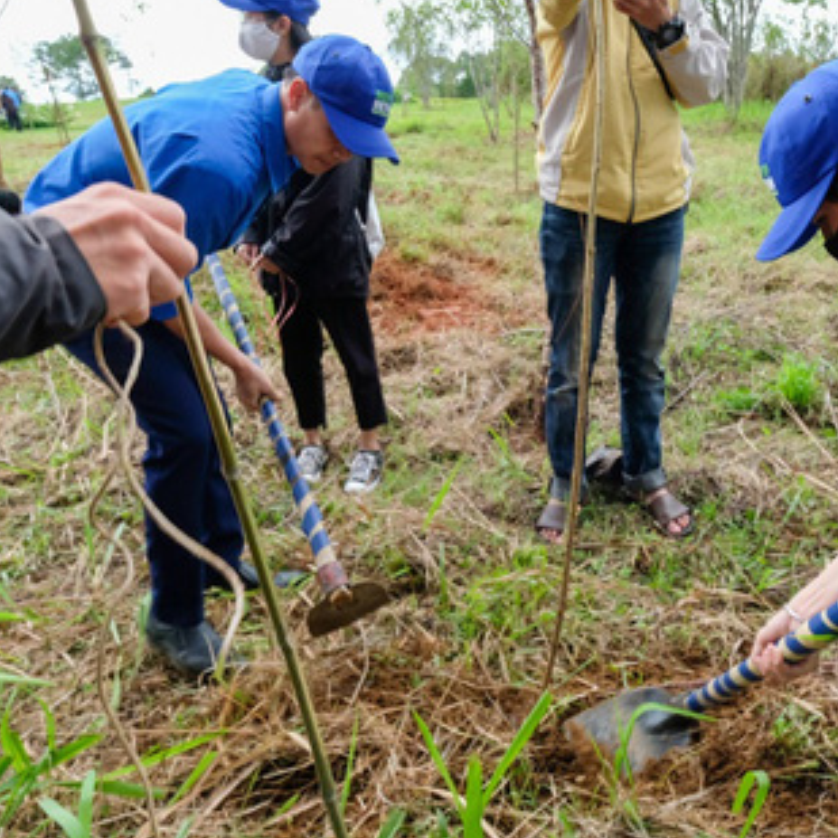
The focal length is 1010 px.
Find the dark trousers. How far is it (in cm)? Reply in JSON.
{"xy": [174, 467], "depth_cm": 173.7}
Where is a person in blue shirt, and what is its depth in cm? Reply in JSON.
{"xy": [215, 199], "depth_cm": 163.2}
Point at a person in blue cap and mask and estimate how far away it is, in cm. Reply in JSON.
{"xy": [627, 145], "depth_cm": 205.9}
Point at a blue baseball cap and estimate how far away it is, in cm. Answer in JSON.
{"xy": [825, 136], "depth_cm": 129.0}
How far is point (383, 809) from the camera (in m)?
1.435
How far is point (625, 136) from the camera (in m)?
2.060
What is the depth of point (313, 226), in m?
2.397
